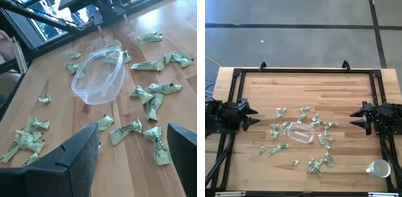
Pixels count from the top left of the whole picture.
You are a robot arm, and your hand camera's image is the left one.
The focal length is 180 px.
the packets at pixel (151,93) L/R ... right
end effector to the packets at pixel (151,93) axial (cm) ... 21.0
